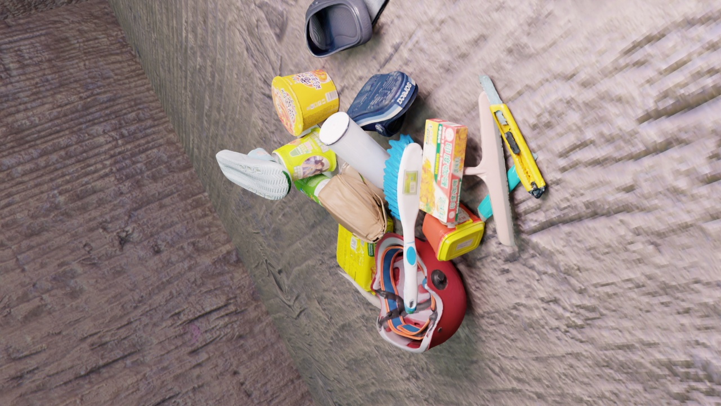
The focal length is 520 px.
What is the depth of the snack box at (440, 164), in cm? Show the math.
Opposite edges: (451, 122), (440, 221)
Real size ~ 16.2 cm
Size in pixels = sqrt((451 - 440)**2 + (221 - 122)**2) = 100 px
Depth = focal length * real size / size in pixels = 520 * 16.2 / 100 = 84.2 cm
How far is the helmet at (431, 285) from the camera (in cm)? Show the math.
Opposite edges: (418, 238), (418, 352)
Real size ~ 23.2 cm
Size in pixels = 352 - 238 = 114 px
Depth = focal length * real size / size in pixels = 520 * 23.2 / 114 = 105.8 cm
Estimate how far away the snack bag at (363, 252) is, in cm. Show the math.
Opposite edges: (390, 217), (367, 291)
Real size ~ 19.1 cm
Size in pixels = sqrt((390 - 367)**2 + (291 - 217)**2) = 77 px
Depth = focal length * real size / size in pixels = 520 * 19.1 / 77 = 129.0 cm
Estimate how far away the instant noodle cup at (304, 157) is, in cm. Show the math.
Opposite edges: (272, 154), (320, 128)
Real size ~ 12.7 cm
Size in pixels = sqrt((320 - 272)**2 + (154 - 128)**2) = 55 px
Depth = focal length * real size / size in pixels = 520 * 12.7 / 55 = 120.1 cm
